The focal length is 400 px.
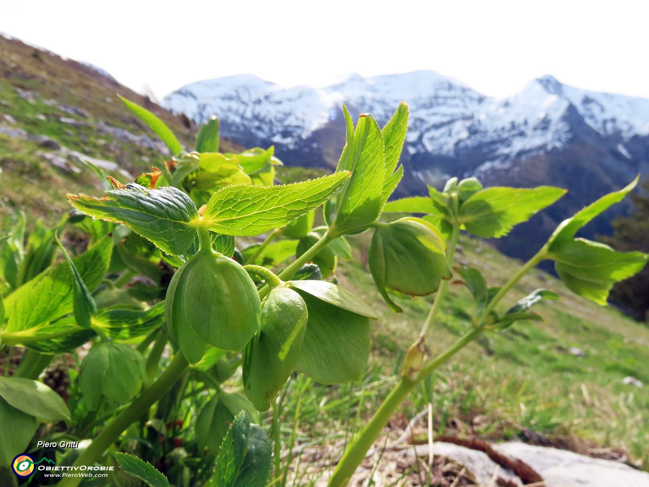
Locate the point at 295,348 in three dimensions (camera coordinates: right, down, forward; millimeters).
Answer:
(-17, 63, 241)

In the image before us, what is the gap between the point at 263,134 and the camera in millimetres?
49375

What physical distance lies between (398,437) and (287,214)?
85 centimetres

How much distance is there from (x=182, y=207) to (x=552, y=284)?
1584 centimetres

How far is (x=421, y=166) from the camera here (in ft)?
151

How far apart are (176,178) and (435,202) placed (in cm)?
33

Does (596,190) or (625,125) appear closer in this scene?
(596,190)

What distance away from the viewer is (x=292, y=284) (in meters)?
0.28

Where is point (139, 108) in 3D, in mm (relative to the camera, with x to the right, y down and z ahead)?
(-219, -159, 475)

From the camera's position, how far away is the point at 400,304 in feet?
14.7

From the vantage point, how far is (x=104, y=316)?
366mm

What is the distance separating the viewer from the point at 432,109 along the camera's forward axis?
62312mm

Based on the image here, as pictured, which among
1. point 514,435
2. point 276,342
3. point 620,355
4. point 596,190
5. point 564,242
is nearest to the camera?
point 276,342

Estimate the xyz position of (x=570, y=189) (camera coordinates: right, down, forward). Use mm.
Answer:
(22299, -4855, 36344)

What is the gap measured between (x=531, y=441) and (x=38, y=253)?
1.20m

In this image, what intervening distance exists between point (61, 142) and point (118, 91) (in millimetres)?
9892

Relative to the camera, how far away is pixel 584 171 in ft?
122

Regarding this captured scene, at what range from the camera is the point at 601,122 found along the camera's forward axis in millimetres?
48281

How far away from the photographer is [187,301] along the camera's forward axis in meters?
0.23

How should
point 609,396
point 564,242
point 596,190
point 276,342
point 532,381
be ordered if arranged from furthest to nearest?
1. point 596,190
2. point 609,396
3. point 532,381
4. point 564,242
5. point 276,342

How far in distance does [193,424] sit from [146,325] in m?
0.32

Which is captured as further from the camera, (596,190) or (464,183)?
(596,190)
